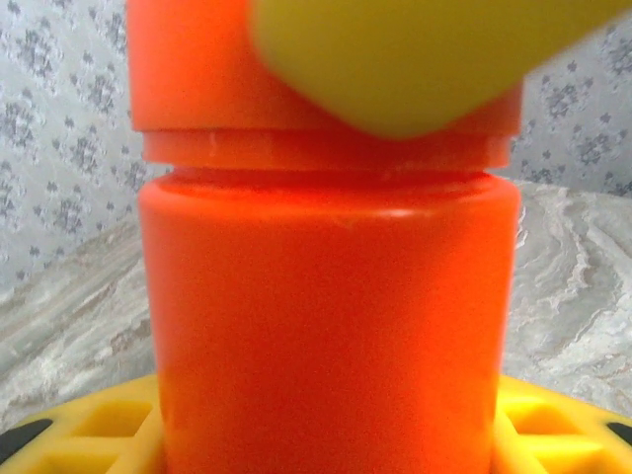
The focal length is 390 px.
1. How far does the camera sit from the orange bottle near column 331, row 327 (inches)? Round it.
2 inches
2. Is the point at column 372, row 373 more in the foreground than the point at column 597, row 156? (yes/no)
yes
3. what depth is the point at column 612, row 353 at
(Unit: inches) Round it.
13 inches
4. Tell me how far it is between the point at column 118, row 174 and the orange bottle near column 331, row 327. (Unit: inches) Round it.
25 inches
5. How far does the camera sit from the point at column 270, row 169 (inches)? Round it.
2 inches
